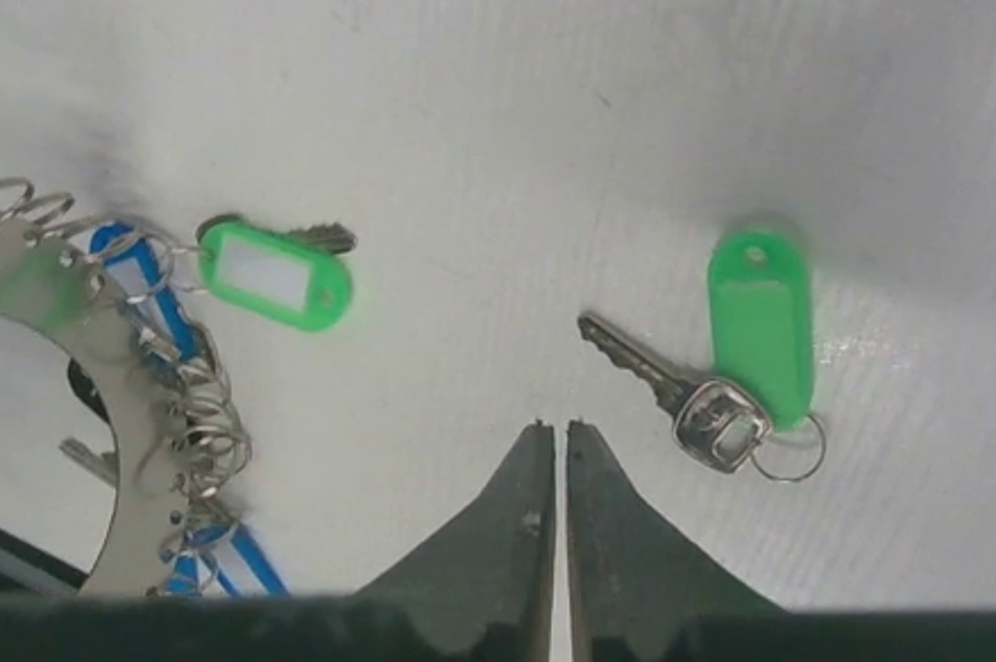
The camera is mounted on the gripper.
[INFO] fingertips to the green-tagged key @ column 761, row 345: 7.2 cm
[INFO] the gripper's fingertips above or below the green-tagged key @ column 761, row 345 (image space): below
